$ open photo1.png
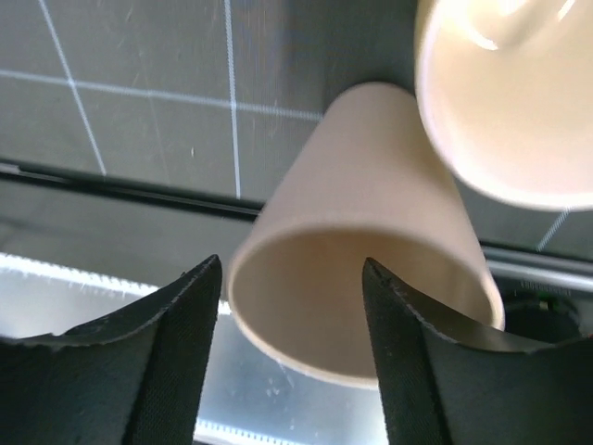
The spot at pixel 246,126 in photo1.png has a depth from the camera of 23 centimetres.
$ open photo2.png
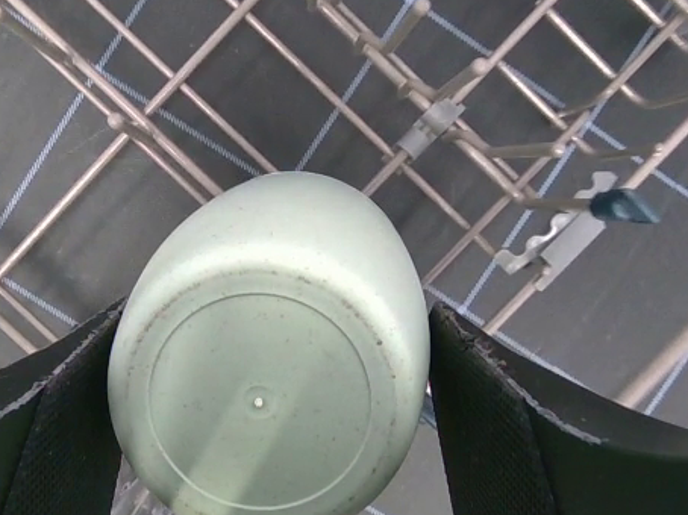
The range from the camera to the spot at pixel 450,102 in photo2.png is 24 centimetres.
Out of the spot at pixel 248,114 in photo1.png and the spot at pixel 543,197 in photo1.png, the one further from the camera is the spot at pixel 248,114 in photo1.png.
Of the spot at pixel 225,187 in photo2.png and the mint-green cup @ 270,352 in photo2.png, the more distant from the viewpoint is the spot at pixel 225,187 in photo2.png.
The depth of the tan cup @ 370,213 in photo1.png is 9 centimetres.
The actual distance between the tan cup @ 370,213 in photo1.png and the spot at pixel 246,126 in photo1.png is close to 16 centimetres.
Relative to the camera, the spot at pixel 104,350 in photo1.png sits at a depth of 6 centimetres.
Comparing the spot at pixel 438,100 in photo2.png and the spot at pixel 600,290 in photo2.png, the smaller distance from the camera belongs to the spot at pixel 438,100 in photo2.png.
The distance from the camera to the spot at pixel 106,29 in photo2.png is 26 centimetres.
